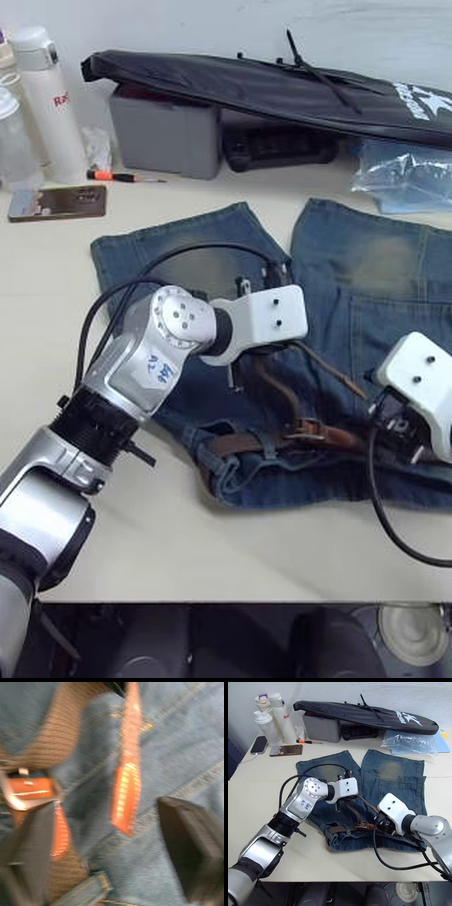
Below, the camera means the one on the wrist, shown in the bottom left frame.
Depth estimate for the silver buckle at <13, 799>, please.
0.111 m

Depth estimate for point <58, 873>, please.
0.116 m

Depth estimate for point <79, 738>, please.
0.163 m

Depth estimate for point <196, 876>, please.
0.063 m

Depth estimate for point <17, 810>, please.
0.111 m

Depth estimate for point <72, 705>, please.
0.160 m

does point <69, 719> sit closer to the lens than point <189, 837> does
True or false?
false

